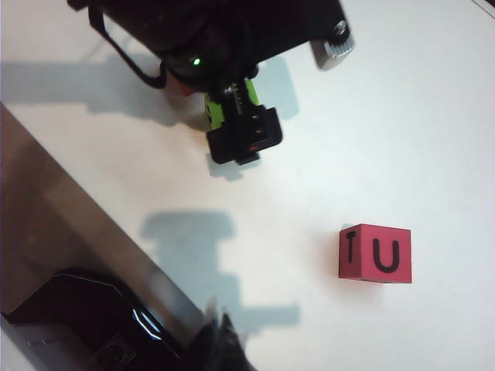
How far is the pinkish-red block near 373,251 in front of your fingers, counting only the gripper's forward direction?
189 millimeters.
How much left-right adjustment before the fingers are lined up with the pinkish-red block near 373,251?
Right by 119 millimeters.
